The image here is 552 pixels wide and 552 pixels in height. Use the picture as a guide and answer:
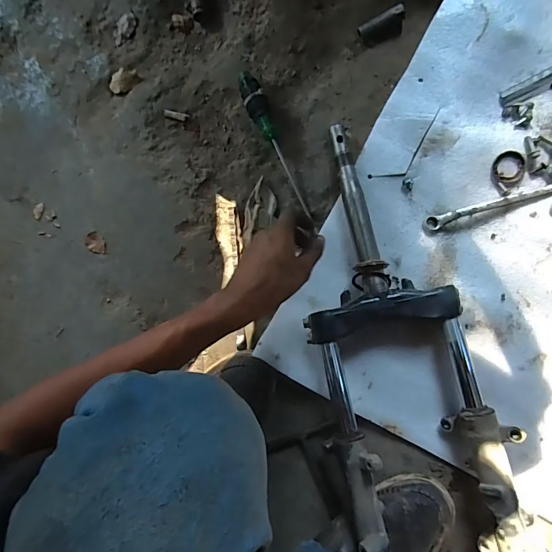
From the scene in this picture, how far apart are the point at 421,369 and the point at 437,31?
48.4 cm

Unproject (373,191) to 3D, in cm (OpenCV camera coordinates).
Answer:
(14.3, -12.4, 56.6)

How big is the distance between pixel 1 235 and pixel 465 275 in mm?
739

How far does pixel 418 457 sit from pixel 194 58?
0.699 meters

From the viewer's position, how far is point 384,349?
0.547 metres

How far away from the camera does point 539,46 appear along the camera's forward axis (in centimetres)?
53.9

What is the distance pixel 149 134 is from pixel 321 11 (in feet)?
1.106

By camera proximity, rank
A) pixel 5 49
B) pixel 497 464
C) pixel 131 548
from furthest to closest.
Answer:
pixel 5 49, pixel 497 464, pixel 131 548

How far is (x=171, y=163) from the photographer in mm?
614

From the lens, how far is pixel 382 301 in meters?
0.503

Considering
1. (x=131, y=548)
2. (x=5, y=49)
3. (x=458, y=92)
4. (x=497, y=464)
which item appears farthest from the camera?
(x=5, y=49)

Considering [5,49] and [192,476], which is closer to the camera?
[192,476]

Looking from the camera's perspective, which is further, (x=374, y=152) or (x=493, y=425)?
(x=374, y=152)

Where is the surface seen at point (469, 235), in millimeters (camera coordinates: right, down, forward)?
(277, -57, 551)

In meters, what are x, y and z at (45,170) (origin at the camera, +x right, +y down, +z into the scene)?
(-0.381, -0.174, 0.638)

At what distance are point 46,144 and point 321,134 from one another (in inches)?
17.75

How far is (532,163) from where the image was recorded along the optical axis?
0.538 m

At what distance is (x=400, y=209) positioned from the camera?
56.7 cm

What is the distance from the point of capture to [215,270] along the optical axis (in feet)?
1.939

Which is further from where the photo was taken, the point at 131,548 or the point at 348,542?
the point at 348,542

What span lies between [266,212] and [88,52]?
16.35 inches

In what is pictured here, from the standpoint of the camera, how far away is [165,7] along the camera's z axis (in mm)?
644

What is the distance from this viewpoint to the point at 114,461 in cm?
14.9
